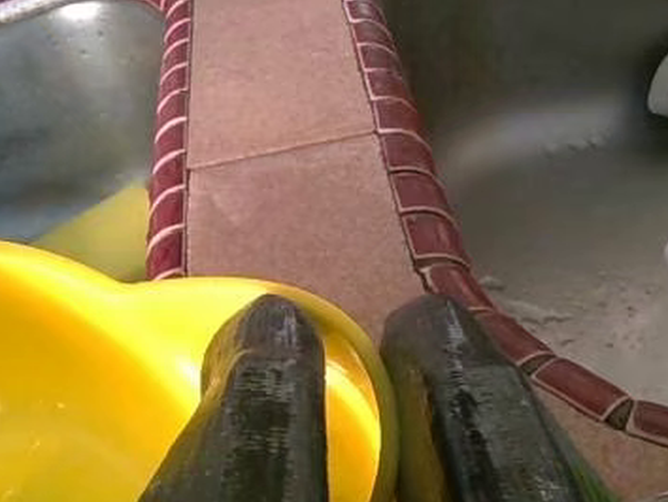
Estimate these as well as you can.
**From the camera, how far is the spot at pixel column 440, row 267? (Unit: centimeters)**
20.1 centimeters

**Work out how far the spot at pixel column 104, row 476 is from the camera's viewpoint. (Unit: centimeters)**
14.3 centimeters

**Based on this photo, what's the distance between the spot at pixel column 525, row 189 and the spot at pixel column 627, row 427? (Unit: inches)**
12.1 inches

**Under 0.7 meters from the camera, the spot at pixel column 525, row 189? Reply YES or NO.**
YES

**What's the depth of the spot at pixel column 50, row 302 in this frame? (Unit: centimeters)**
13.1 centimeters

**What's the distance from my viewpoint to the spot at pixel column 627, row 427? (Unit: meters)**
0.157 meters

